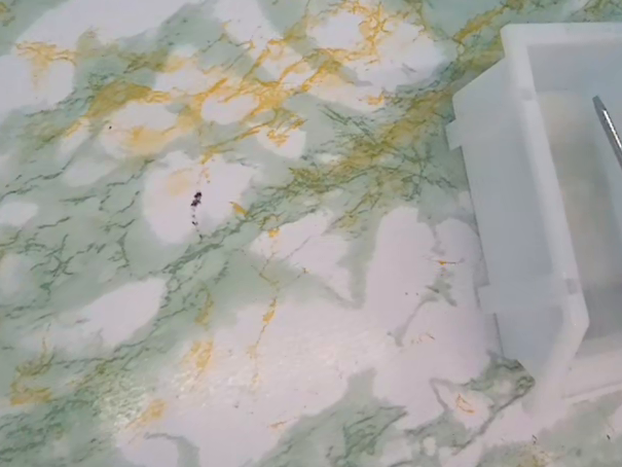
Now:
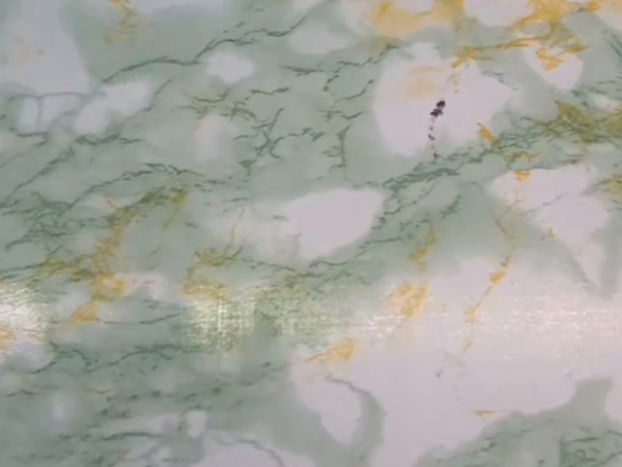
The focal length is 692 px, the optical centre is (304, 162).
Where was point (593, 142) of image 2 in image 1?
[325, 191]
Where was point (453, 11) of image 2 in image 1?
[194, 120]
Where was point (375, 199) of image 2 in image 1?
[158, 283]
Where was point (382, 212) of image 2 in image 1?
[166, 292]
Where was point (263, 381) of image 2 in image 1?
[93, 454]
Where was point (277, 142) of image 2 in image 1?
[68, 262]
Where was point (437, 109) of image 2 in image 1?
[195, 200]
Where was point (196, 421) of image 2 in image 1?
out of view
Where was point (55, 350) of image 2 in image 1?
out of view
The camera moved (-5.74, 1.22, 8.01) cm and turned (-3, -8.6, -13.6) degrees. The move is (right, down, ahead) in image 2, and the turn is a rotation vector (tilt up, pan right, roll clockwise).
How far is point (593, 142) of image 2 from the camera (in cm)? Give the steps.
Match in image 1: (325, 191)
Lens distortion: small
Corrected for the turn = (325, 191) rotated by (3, 8.6, 13.6) degrees = (426, 172)
Disparity in x = 426 - 593 = -167 px
Pixels from centre = 426 - 304 = 122 px
Depth = (focal length * move right - pixels from centre * move ahead) / disparity = (692 * (-5.74) - 122 * 8.01) / (-167) = (-3972.08 - 977.22) / (-167) = -4949.3 / (-167) = 29.6 cm
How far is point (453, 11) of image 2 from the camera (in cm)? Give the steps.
Match in image 1: (194, 120)
Lens distortion: small, but non-square pixels can throw off triangulation
Estimated depth ~ 28.6 cm
